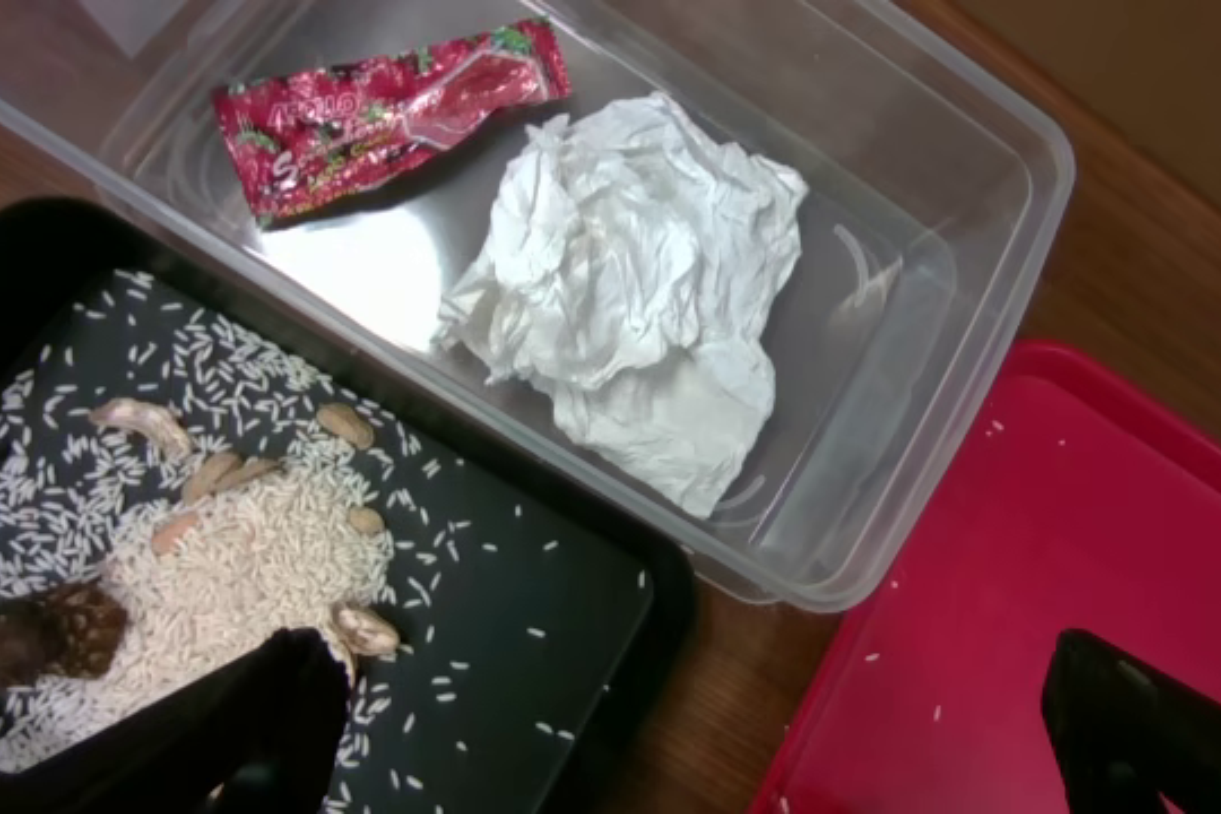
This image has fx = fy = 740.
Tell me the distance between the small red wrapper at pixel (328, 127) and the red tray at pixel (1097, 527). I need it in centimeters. around 37.6 centimeters
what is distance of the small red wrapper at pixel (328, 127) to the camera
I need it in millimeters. around 288 millimeters
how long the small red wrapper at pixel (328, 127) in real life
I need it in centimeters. around 13.4 centimeters
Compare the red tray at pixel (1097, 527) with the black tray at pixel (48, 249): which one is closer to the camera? the black tray
